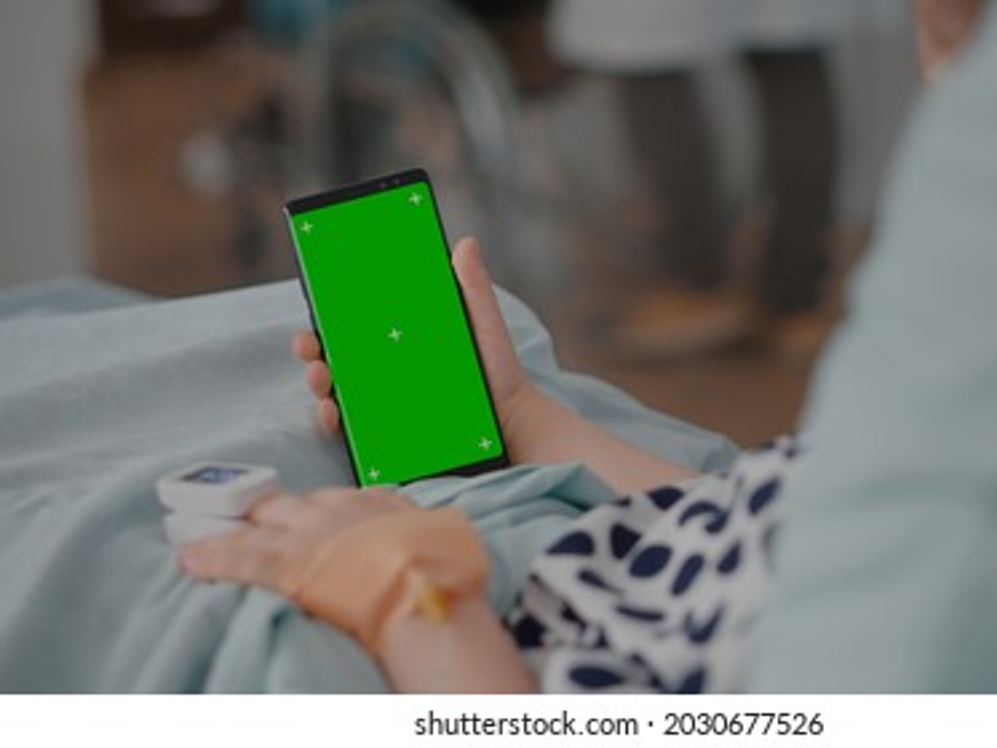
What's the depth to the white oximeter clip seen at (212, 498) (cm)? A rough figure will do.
The camera is 155 cm from the white oximeter clip seen at (212, 498).

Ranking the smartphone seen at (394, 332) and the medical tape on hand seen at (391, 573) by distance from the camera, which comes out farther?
The smartphone, by depth.

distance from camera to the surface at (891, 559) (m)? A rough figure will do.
1.29 m.

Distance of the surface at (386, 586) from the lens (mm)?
The depth is 1457 mm.

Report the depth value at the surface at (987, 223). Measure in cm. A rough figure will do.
Roughly 126 cm from the viewpoint.

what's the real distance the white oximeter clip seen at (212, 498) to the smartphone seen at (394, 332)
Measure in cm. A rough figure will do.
They're about 20 cm apart.

